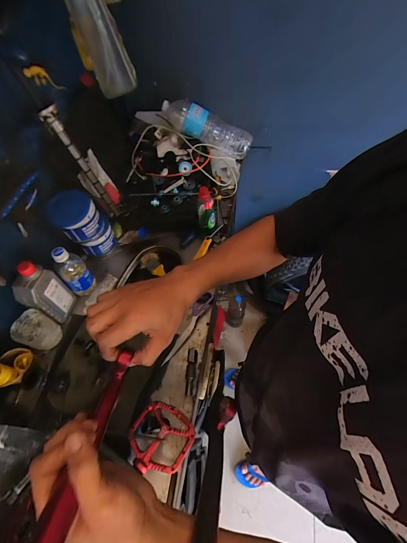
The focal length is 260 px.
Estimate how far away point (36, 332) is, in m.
0.571
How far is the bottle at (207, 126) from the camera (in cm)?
87.7
